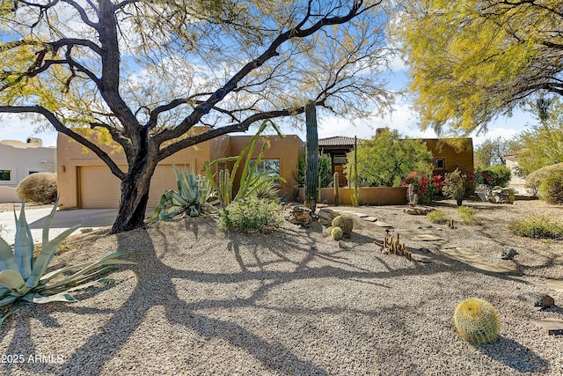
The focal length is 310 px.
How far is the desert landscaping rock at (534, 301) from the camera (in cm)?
280.1
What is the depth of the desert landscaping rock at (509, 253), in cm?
439.1
